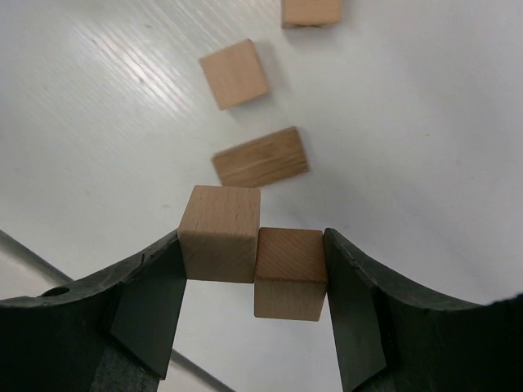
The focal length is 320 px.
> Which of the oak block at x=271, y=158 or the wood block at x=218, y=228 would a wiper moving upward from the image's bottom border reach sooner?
The wood block.
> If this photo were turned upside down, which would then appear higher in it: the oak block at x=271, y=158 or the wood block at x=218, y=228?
The wood block.
